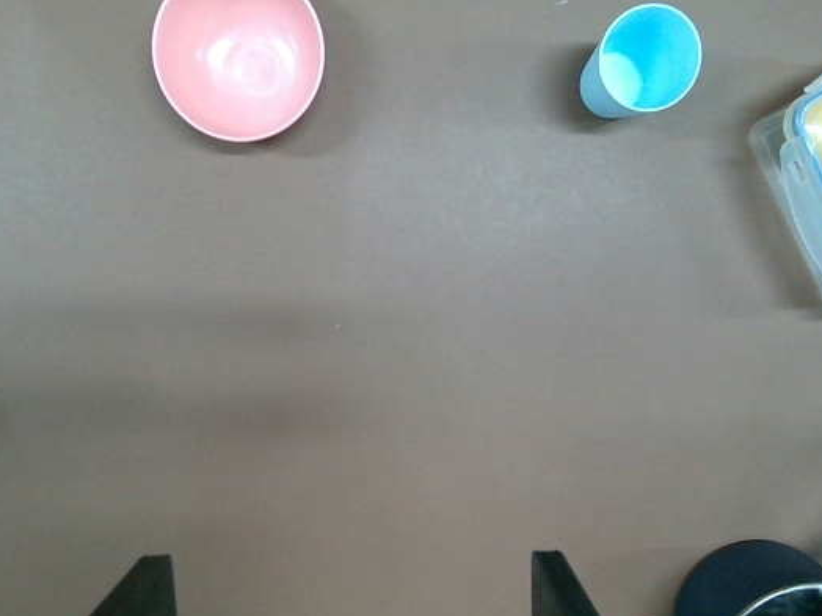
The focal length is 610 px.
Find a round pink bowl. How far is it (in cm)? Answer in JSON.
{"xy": [237, 49], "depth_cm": 51.0}
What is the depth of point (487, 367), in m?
0.57
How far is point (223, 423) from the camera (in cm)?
58.1
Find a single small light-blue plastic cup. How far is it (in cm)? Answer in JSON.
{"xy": [643, 58], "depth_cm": 50.9}
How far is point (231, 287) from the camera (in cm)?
55.9
